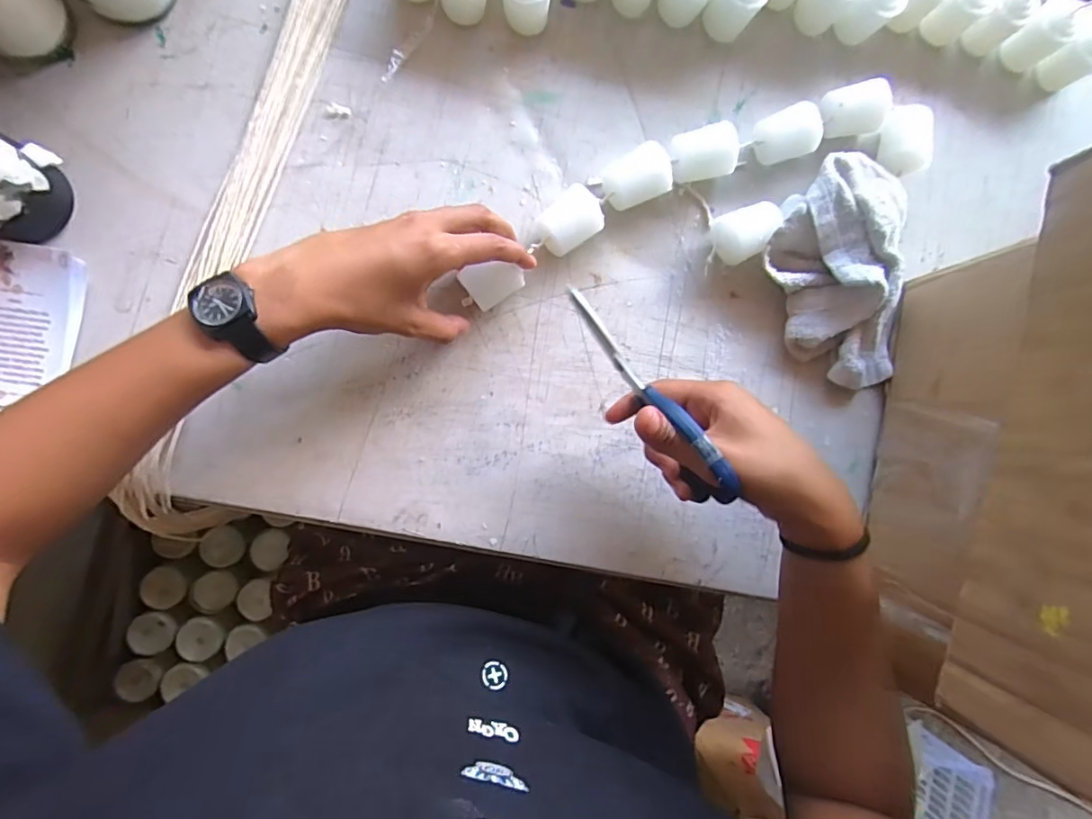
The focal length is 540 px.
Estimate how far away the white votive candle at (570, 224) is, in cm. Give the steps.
Opposite edges: (592, 193), (542, 247)
Actual size ≈ 5.6 cm
Apparent size = √((592 − 542)² + (247 − 193)²) = 74 px
Distance = focal length × actual size ÷ apparent size = 540 × 5.6 ÷ 74 = 40.9 cm
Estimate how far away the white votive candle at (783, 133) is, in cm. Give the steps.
Opposite edges: (752, 146), (822, 121)
Actual size ≈ 5.9 cm
Apparent size = √((822 − 752)² + (146 − 121)²) = 74 px
Distance = focal length × actual size ÷ apparent size = 540 × 5.9 ÷ 74 = 43.1 cm
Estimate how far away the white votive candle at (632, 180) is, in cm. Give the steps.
Opposite edges: (602, 190), (670, 160)
Actual size ≈ 5.7 cm
Apparent size = √((670 − 602)² + (190 − 160)²) = 74 px
Distance = focal length × actual size ÷ apparent size = 540 × 5.7 ÷ 74 = 41.6 cm
